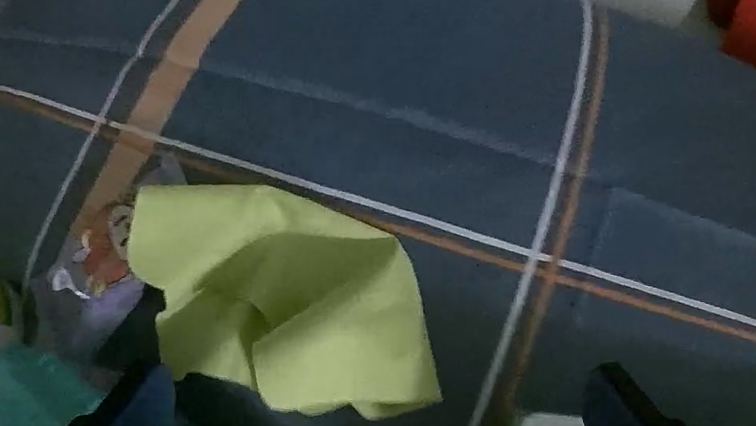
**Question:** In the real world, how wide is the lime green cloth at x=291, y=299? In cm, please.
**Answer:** 10.2 cm

